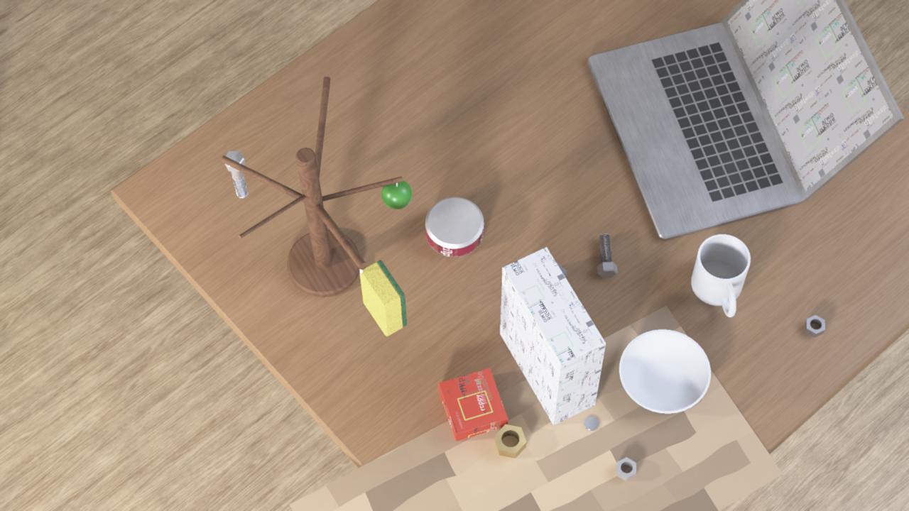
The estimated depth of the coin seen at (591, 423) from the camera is 7 ft.
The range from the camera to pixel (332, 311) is 8 ft.
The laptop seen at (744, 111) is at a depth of 8 ft.
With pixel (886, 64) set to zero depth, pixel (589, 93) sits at -3 ft.
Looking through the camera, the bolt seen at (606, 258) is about 8 ft away.
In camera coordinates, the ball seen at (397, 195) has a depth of 7 ft.
